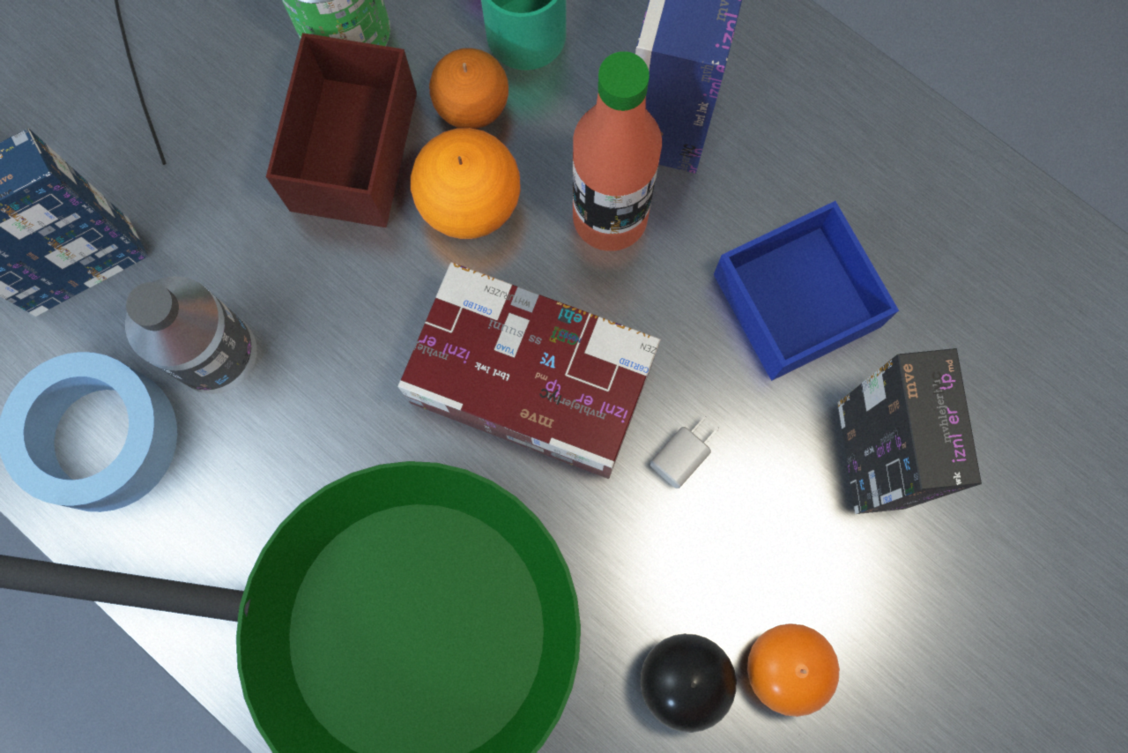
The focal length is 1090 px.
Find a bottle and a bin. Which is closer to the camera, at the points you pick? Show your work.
Bottle: at (189, 334), depth ≈ 74.0 cm
Bin: at (343, 130), depth ≈ 88.5 cm
Compare the depths: 74.0 < 88.5
Answer: bottle
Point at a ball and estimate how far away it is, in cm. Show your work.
Location: (688, 682)
Edges: (688, 633), (688, 732)
Apparent size = 732 − 633 = 99 px
Physical size ≈ 6.5 cm
Distance = focal length × physical size ÷ apparent size = 1090 × 6.5 ÷ 99 = 71.6 cm
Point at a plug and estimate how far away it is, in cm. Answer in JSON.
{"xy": [681, 456], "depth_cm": 80.4}
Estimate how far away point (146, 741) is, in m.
1.691
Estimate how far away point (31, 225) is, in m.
0.743
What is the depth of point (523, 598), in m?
0.803
